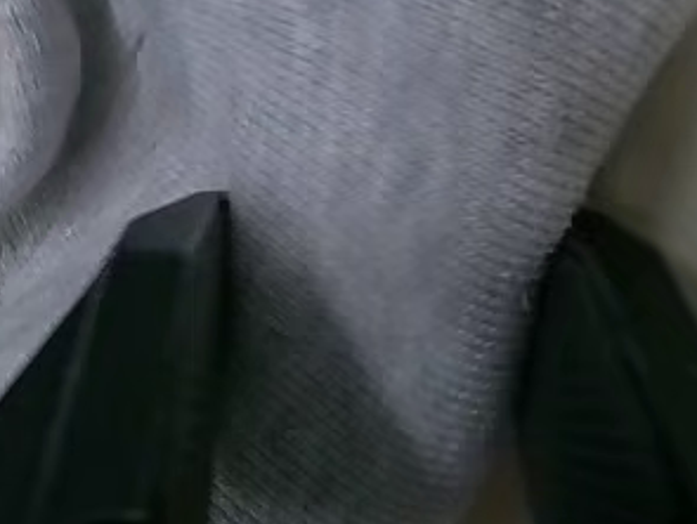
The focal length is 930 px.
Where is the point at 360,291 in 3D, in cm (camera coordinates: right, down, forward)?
(0.1, 0.2, 8.3)

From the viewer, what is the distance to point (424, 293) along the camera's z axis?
79 millimetres

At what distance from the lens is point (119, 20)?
11.7 cm

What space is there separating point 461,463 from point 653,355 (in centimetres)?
2.1

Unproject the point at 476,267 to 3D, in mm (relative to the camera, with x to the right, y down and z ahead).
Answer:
(10, 0, 77)

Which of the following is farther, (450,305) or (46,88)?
(46,88)

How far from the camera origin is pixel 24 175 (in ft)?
0.43

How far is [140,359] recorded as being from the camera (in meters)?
0.07

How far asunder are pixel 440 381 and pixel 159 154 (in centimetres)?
5.2

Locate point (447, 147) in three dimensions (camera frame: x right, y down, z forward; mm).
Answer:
(8, -9, 76)

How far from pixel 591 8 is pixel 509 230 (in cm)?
1.8

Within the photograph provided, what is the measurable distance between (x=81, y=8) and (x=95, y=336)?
0.211ft

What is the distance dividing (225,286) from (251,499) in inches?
0.79

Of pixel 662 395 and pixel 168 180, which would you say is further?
pixel 168 180

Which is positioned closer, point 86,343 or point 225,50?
point 86,343

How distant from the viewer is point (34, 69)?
0.396 feet

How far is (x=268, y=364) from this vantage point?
89 mm

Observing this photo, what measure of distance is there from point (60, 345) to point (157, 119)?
2.02 inches

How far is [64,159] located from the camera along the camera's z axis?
0.13 meters

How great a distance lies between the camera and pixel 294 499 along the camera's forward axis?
0.09 meters

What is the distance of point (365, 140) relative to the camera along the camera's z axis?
0.08 metres
